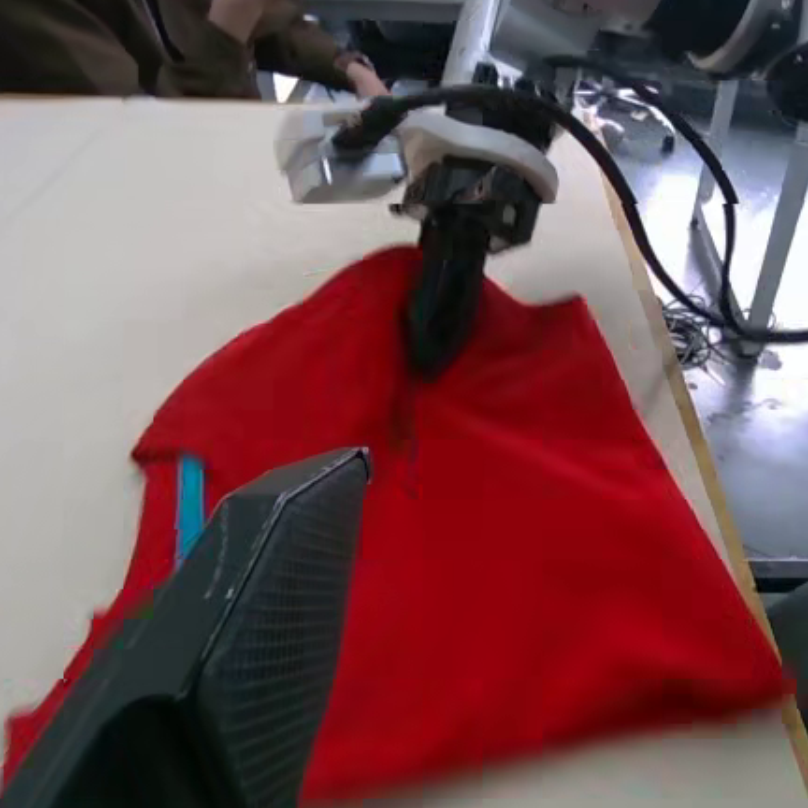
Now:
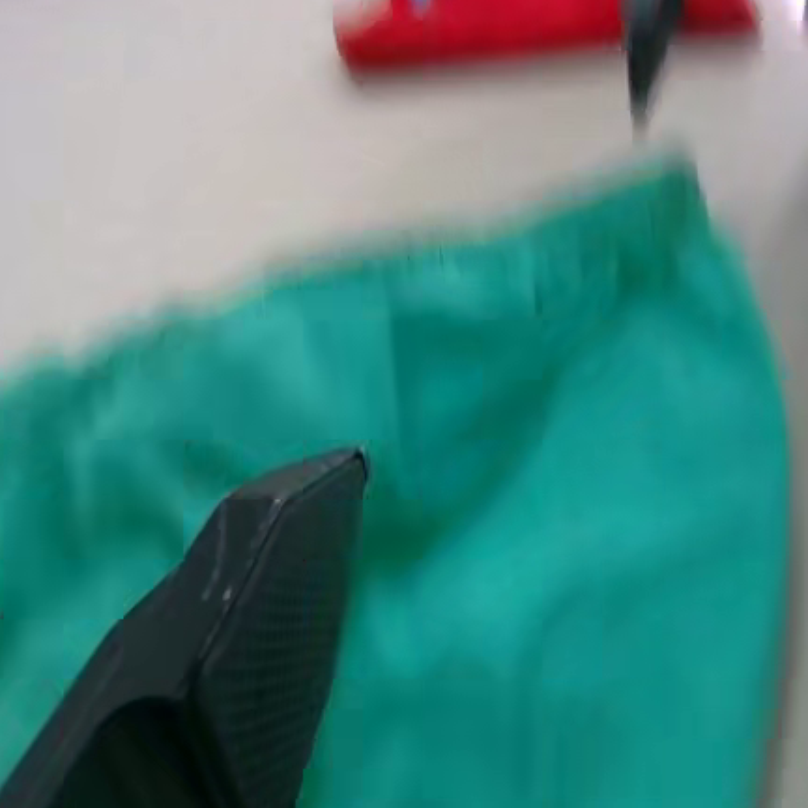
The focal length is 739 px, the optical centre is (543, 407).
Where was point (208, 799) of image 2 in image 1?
on the gripper
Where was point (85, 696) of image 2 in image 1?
on the gripper
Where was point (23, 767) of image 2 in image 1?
on the gripper
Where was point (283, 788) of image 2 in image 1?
on the gripper
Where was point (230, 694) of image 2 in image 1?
on the gripper
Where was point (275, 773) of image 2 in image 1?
on the gripper
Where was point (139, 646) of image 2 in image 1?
on the gripper
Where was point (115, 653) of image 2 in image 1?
on the gripper
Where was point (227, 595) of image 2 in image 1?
on the gripper
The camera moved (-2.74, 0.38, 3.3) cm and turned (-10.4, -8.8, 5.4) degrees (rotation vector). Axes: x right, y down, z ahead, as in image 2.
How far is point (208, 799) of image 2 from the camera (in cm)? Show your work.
In image 1: it moves with the camera, so can't triangulate
Depth by eye: about 6.1 cm
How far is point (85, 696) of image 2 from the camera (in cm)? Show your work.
In image 1: it moves with the camera, so can't triangulate
Depth by eye: about 5.6 cm
